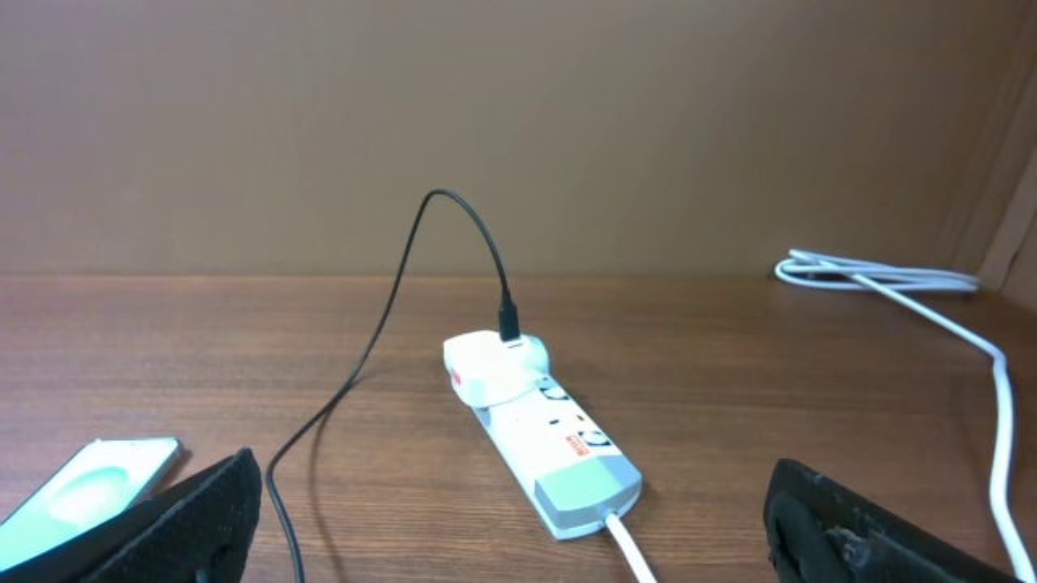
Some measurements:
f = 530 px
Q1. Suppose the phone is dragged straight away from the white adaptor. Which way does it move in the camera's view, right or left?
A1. left

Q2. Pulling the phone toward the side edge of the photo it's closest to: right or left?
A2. left

